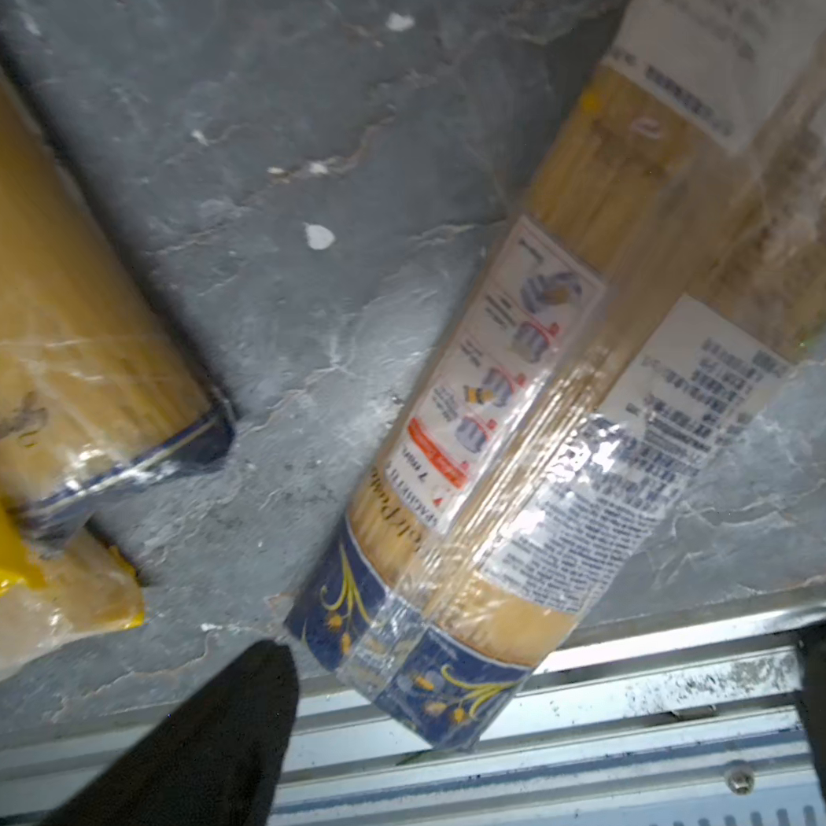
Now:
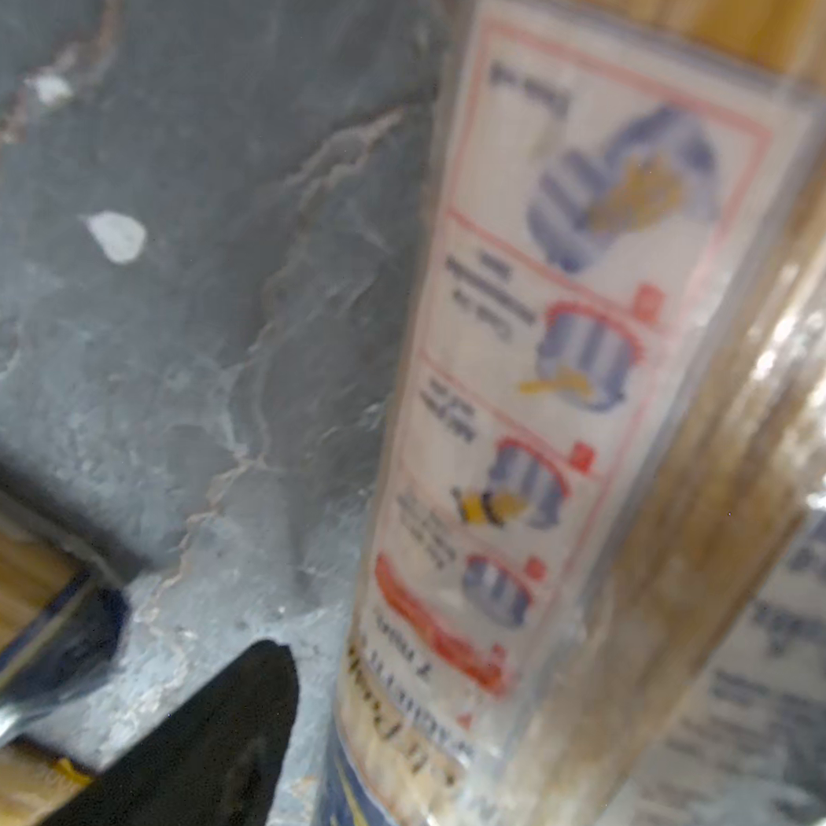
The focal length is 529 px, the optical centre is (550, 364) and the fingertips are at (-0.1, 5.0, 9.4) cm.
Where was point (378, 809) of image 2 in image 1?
[367, 566]
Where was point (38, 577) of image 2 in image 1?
[199, 400]
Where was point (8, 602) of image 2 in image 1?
[186, 407]
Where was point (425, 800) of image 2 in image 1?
[401, 553]
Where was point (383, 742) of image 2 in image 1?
[384, 521]
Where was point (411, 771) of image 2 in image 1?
[397, 536]
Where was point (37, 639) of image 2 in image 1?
[194, 432]
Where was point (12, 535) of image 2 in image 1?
[188, 373]
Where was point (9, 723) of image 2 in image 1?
[173, 471]
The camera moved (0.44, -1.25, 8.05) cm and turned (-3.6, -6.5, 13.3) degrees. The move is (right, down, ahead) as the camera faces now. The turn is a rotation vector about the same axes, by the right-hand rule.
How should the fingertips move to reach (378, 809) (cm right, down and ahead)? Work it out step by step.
Match in image 1: (367, 566)
Lens distortion: small
Without the rotation = (367, 566) rotated by (3.6, 6.5, -13.3) degrees = (479, 552)
Shift in y = 552 − 809 = -257 px
Pixels from centre = 552 − 364 = 188 px
Depth = (focal length × move down − pixels from centre × move ahead) ÷ shift = (529 × (-1.25) − 188 × 8.05) ÷ (-257) = (-661.25 − 1513.4) ÷ (-257) = -2174.65 ÷ (-257) = 8.5 cm
Right of the camera ≈ -2.7 cm
Down from the camera ≈ 6.6 cm
From the fingertips = (right, down, depth) − fingertips = (-2.7, 6.6, 8.5) − (-0.1, 5.0, 9.4) = (-2.6, 1.6, -0.9) cm
Between the fingers? maybe
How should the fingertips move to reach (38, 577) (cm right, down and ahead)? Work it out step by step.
Match in image 1: (199, 400)
Lens distortion: small
Without the rotation = (199, 400) rotated by (3.6, 6.5, -13.3) degrees = (294, 433)
Shift in x = 294 − 38 = 256 px
Pixels from centre = 294 − 550 = -256 px
Depth = (focal length × move right − pixels from centre × move ahead) ÷ shift = (529 × 0.44 − (-256) × 8.05) ÷ 256 = (232.76 − (-2060.8)) ÷ 256 = 2293.56 ÷ 256 = 9.0 cm
Right of the camera ≈ -8.7 cm
Down from the camera ≈ 3.4 cm
From the fingertips = (right, down, depth) − fingertips = (-8.7, 3.4, 9.0) − (-0.1, 5.0, 9.4) = (-8.6, -1.6, -0.4) cm
Between the fingers? no
